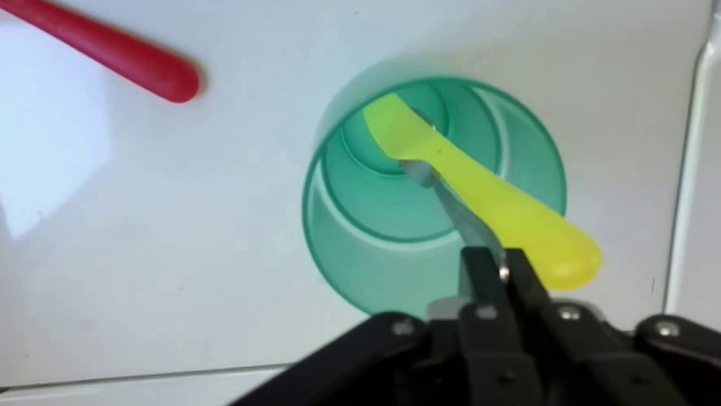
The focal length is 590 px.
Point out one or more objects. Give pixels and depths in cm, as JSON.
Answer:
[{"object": "yellow-green utensil", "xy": [498, 201], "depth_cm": 18.4}]

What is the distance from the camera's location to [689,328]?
118 mm

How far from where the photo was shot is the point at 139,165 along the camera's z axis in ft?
1.067

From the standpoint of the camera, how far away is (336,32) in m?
0.307

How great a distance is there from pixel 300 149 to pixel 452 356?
8.64 inches

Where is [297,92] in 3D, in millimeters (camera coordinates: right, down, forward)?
(-33, -58, 315)

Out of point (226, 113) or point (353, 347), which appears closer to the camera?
point (353, 347)

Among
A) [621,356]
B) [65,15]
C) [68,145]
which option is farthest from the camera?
[68,145]

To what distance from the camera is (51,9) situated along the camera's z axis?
29.2cm

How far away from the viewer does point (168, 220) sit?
336 mm

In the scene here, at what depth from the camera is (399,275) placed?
0.997 feet

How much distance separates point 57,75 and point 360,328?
0.850 feet

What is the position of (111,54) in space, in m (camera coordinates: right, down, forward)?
(-0.120, -0.072, 0.296)

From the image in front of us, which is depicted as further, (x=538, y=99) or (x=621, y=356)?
(x=538, y=99)

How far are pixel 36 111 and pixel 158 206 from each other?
0.076 metres

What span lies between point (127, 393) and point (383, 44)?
26.2 centimetres

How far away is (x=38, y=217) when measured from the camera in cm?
33.4

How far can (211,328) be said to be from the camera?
359 mm
